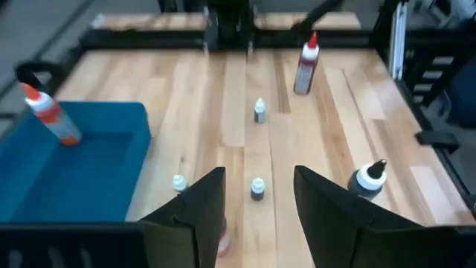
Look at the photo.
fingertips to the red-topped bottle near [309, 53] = 0.383 meters
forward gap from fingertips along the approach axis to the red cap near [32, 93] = 0.246 meters
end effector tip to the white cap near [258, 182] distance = 0.224 meters
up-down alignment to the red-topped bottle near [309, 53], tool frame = Up: 0.049 meters
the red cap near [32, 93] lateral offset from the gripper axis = Left: 0.309 meters
